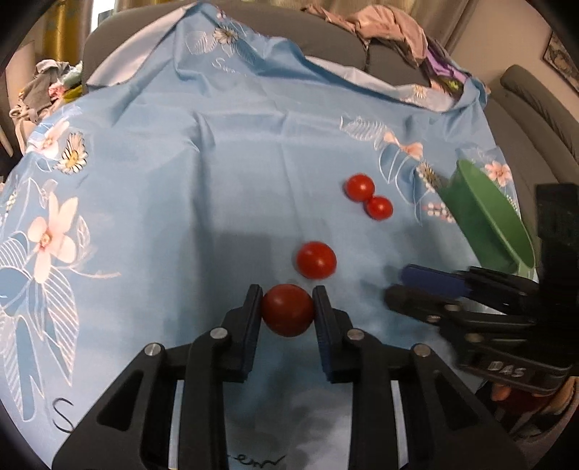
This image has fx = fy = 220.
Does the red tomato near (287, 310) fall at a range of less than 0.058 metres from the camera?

No.

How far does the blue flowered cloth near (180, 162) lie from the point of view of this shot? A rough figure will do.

About 0.16 metres.

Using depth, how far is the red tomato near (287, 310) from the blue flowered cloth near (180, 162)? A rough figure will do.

About 0.15 metres.

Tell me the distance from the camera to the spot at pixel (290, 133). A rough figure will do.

About 0.26 metres.

